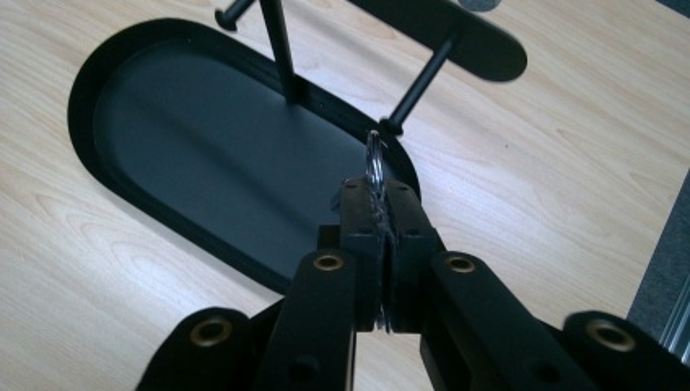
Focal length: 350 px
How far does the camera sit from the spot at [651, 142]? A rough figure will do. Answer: 33 cm
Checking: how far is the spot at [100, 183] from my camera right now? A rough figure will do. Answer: 30 cm
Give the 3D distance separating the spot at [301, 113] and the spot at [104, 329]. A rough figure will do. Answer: 24 cm
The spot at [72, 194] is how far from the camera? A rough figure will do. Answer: 29 cm
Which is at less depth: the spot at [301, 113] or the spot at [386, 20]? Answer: the spot at [386, 20]
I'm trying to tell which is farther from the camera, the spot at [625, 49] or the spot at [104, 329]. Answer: the spot at [625, 49]
